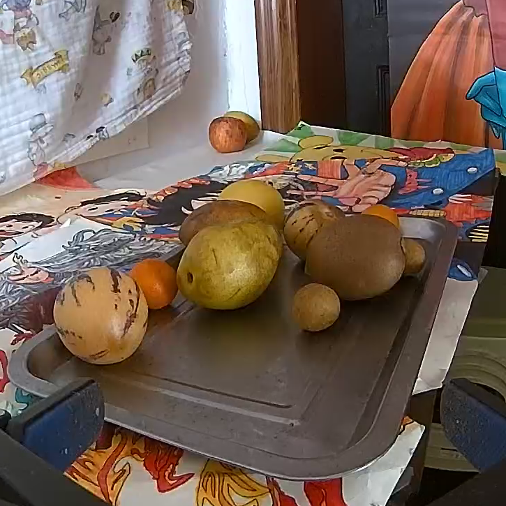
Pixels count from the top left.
Prompt: Does the green pear sit sideways between the brown kiwi and the image's left edge? Answer in JSON.
Response: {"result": "yes"}

Prompt: If a box is put right beside the brown kiwi on its left-hand side in the picture, is it horizontally closer to the green pear than the brown kiwi is? Answer in JSON.
Response: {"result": "yes"}

